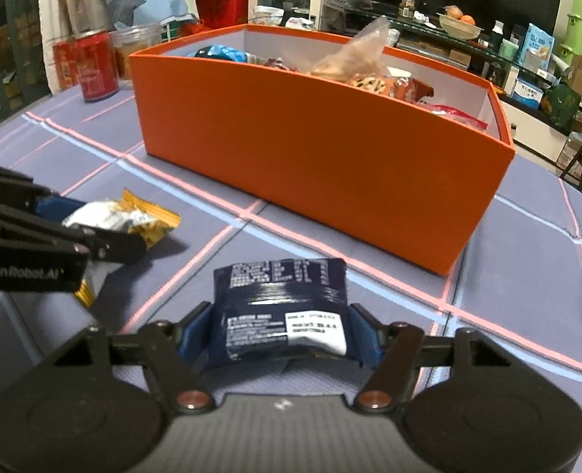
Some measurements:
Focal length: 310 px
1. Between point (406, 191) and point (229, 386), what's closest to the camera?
point (229, 386)
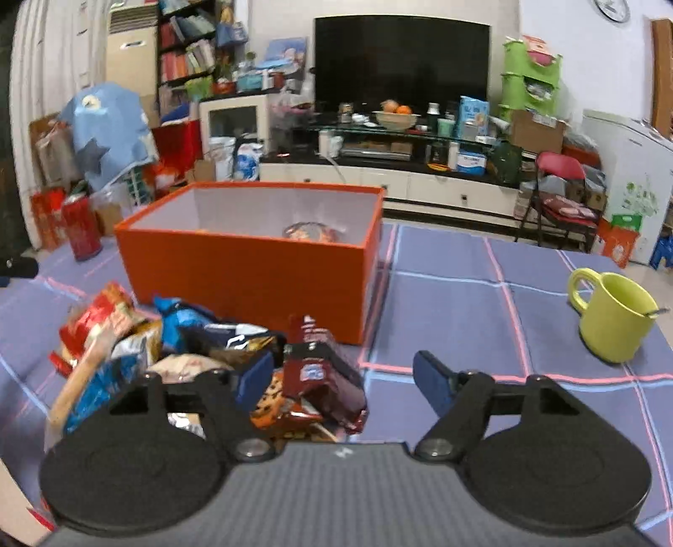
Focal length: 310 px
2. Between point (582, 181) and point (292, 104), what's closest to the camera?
point (582, 181)
